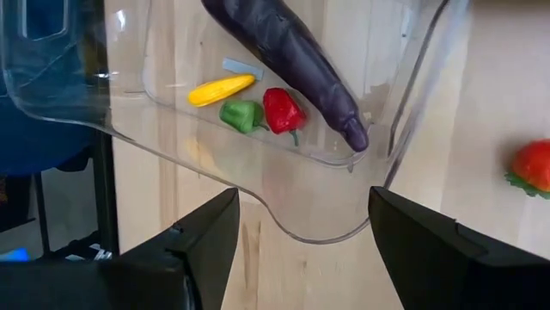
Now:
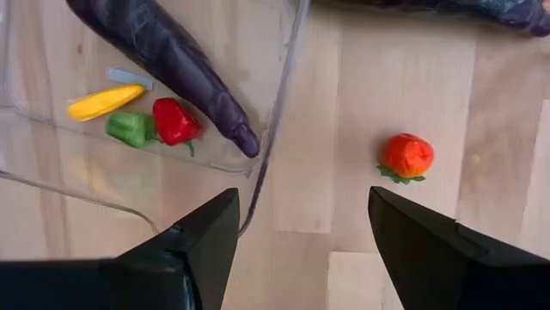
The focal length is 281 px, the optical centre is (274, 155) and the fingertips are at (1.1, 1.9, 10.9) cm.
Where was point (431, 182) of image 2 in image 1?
out of view
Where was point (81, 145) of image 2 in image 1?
[195, 127]
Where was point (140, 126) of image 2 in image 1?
[250, 113]
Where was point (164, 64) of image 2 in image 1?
[281, 54]
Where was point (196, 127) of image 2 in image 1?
[302, 117]
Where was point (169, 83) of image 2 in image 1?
[283, 73]
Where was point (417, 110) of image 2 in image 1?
out of view
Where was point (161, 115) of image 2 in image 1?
[271, 104]
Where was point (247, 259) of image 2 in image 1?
[338, 254]
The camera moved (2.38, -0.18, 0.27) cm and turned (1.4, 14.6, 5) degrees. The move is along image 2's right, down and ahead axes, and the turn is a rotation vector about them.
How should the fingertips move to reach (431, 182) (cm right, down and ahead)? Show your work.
In image 1: out of view, so can't triangulate
Estimated depth ≈ 21.5 cm
Right of the camera ≈ 12.2 cm
Down from the camera ≈ 2.1 cm
Offset = (right, down, depth) − fingertips = (12.2, 2.1, 21.5) − (1.1, 1.9, 10.9) = (11.1, 0.2, 10.6) cm
Between the fingers? no
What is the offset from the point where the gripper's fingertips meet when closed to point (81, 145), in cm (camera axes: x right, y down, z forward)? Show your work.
In image 1: (195, 127)
Lens distortion: small, but there's too little parallax to triangulate reliably
Estimated depth ≈ 24.5 cm
Right of the camera ≈ -17.1 cm
Down from the camera ≈ -0.9 cm
Offset = (right, down, depth) − fingertips = (-17.1, -0.9, 24.5) − (1.1, 1.9, 10.9) = (-18.2, -2.8, 13.6) cm
Between the fingers? no
